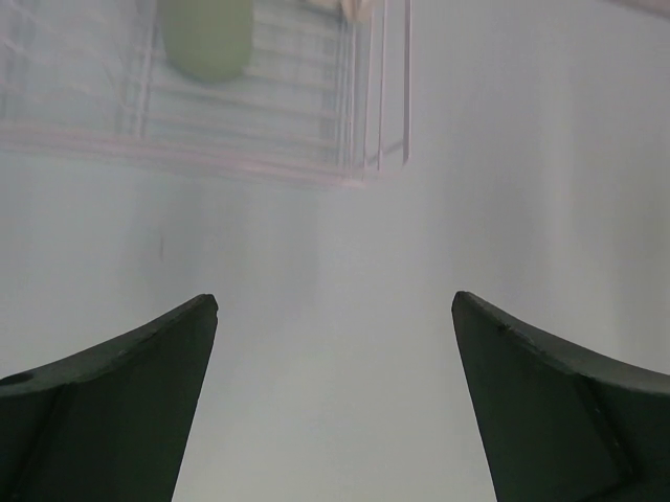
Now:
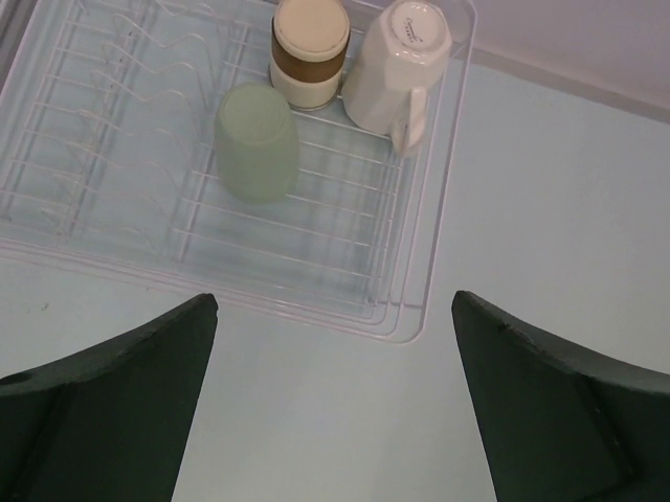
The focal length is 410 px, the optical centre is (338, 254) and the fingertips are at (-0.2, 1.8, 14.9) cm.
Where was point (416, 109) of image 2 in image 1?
out of view
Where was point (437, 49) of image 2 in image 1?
out of view
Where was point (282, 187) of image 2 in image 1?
[239, 55]
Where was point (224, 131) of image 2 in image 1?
out of view
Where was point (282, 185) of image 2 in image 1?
[239, 51]
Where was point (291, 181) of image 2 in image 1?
[246, 54]
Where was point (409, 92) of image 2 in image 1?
out of view
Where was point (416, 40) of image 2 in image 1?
out of view
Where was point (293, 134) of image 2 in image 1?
out of view
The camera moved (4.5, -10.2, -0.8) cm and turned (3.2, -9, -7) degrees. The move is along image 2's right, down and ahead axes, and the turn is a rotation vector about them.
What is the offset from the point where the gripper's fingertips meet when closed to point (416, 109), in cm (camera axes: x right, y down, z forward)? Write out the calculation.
Same point in image 1: out of view, so can't triangulate
Estimated depth ≈ 36.3 cm
Right of the camera = (x - centre x) · depth / focal length = (416 - 338) · 36.3 / 410 = 6.9 cm
Down from the camera = (y - centre y) · depth / focal length = (109 - 254) · 36.3 / 410 = -12.8 cm
Offset = (right, down, depth) - fingertips = (6.9, -12.8, 36.3) - (-0.2, 1.8, 14.9) = (7.1, -14.6, 21.4) cm
Between the fingers? no
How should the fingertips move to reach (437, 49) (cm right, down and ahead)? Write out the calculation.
Same point in image 1: out of view, so can't triangulate
Estimated depth ≈ 32.8 cm
Right of the camera ≈ 8.0 cm
Down from the camera ≈ -16.6 cm
Offset = (right, down, depth) - fingertips = (8.0, -16.6, 32.8) - (-0.2, 1.8, 14.9) = (8.2, -18.4, 17.9) cm
Between the fingers? no
